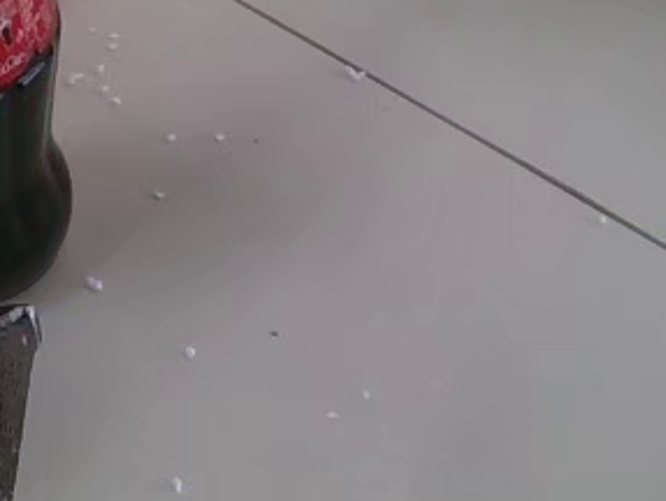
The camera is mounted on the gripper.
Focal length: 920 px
1. Does the point at (300,414) or the point at (660,291) sit farther from the camera?
(a) the point at (300,414)
(b) the point at (660,291)
(b)
2. Who's closer to the camera, the point at (237,98) or the point at (117,298)?
(a) the point at (237,98)
(b) the point at (117,298)
(b)
3. Distance, the point at (258,126) to the point at (300,414)?
(a) 21.2 centimeters
(b) 10.3 centimeters
(b)
4. What's the distance from my viewpoint to the point at (258,126)?
(a) 19.2 centimeters
(b) 29.9 centimeters
(c) 46.5 centimeters
(b)
